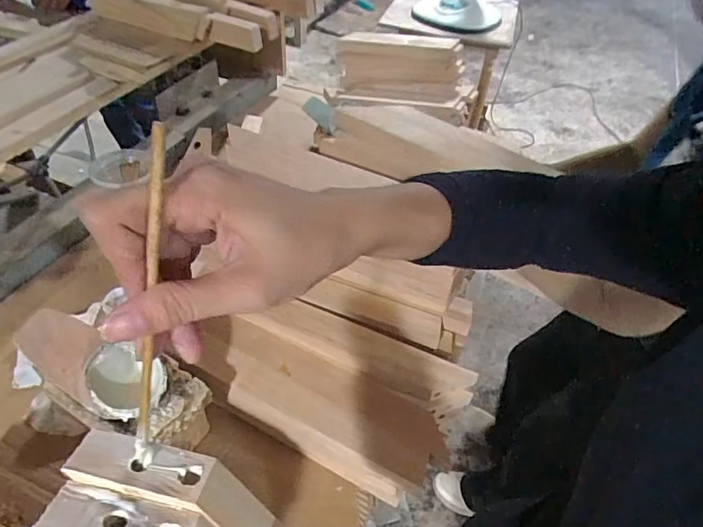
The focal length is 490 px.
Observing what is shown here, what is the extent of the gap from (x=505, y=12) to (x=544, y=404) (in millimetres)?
1752

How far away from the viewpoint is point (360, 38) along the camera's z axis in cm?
114.2

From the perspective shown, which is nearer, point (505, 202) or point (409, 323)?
point (505, 202)

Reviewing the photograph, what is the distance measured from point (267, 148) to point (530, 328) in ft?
4.37

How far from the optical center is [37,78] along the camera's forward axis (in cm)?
84.5

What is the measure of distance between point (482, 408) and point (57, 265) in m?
1.18

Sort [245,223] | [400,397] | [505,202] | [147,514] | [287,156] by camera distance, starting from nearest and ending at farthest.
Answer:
[245,223], [147,514], [505,202], [400,397], [287,156]

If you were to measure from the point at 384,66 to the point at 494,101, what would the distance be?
68.30 inches

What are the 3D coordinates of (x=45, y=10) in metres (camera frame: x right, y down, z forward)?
(-0.887, -0.736, 1.434)

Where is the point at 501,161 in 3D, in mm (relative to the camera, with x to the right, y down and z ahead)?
(252, -171, 829)

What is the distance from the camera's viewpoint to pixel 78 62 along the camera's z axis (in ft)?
2.89

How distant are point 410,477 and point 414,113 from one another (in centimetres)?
56.5

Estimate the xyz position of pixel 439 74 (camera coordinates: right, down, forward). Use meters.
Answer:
(0.213, -0.461, 1.200)

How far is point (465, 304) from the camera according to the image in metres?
0.74

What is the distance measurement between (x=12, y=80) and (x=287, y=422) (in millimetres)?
743

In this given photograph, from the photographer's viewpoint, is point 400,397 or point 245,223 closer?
point 245,223

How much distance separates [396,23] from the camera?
1.95 m

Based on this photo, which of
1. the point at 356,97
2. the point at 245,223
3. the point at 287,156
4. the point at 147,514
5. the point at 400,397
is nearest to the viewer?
the point at 245,223

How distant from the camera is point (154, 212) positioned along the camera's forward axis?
0.20m

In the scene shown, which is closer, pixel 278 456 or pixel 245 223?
pixel 245 223

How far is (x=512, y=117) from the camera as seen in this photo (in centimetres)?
270.8

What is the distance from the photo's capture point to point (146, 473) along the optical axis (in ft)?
0.85

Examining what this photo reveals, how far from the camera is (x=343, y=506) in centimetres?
65.4
